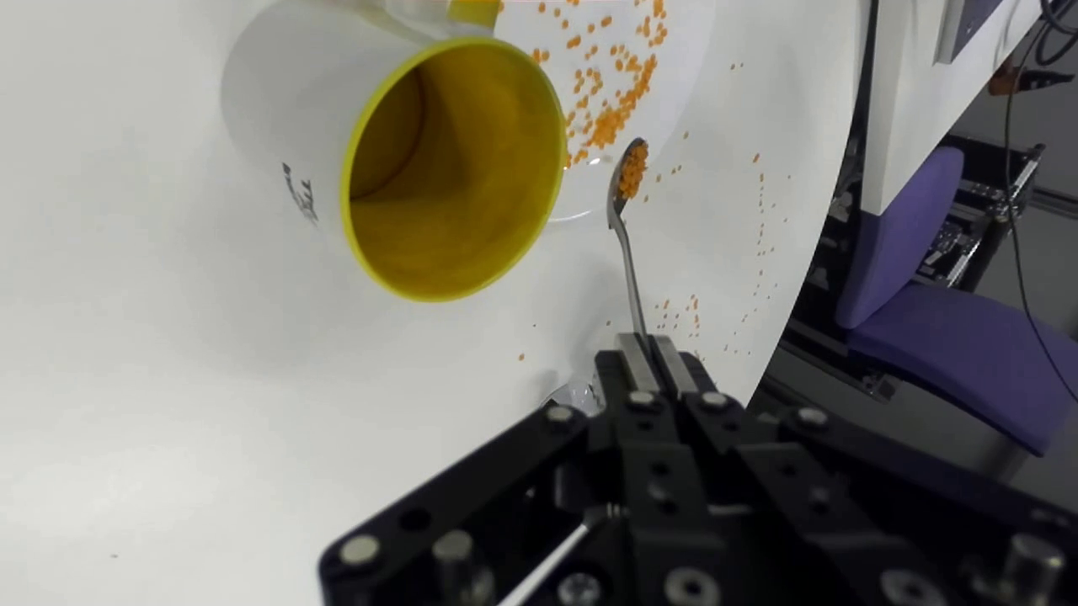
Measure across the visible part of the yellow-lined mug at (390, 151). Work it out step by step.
True size: about 12.1 cm
Edges: (222, 106), (555, 196)
Size in the image = sqrt((555 - 222)^2 + (196 - 106)^2) = 345 px
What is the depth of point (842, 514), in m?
0.085
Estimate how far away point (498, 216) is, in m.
0.212
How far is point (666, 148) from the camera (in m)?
0.396
